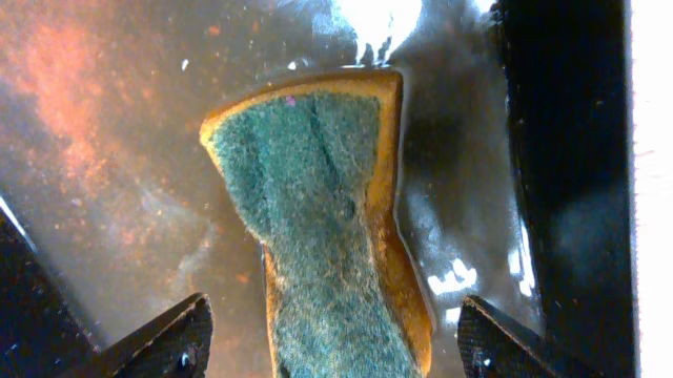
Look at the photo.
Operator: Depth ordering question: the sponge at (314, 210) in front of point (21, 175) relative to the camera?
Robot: yes
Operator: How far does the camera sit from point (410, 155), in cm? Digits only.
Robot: 10
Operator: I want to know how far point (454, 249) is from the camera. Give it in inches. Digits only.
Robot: 5
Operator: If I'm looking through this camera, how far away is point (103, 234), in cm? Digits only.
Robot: 12
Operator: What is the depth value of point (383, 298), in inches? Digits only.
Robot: 4
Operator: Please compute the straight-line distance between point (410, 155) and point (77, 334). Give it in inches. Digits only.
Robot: 6
